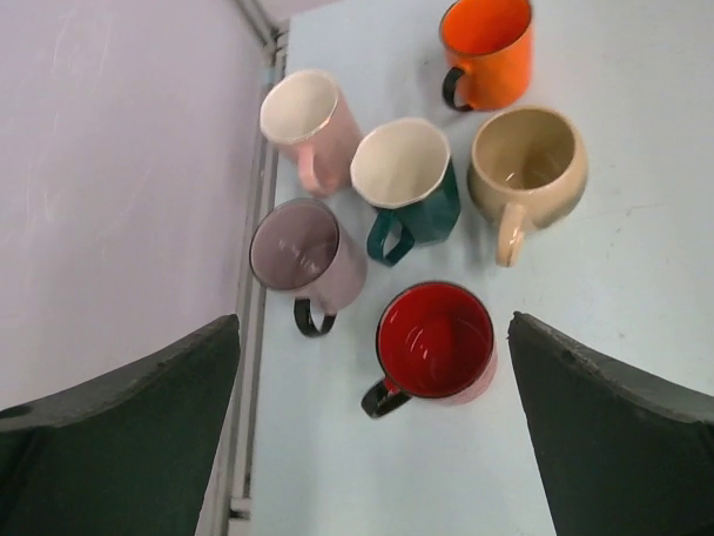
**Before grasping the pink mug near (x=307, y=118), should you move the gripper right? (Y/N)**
N

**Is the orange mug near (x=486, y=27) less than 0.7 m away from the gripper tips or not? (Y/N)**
Y

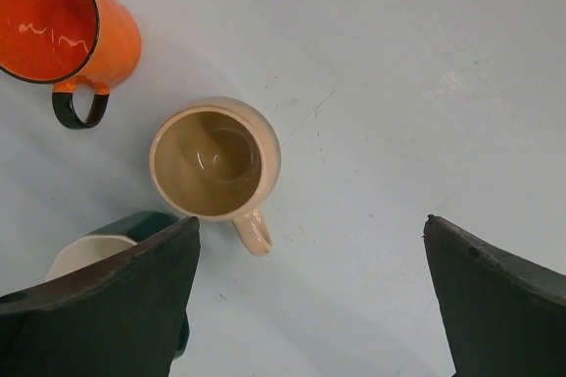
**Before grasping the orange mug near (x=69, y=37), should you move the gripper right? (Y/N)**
N

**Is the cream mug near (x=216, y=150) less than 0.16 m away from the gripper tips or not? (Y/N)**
N

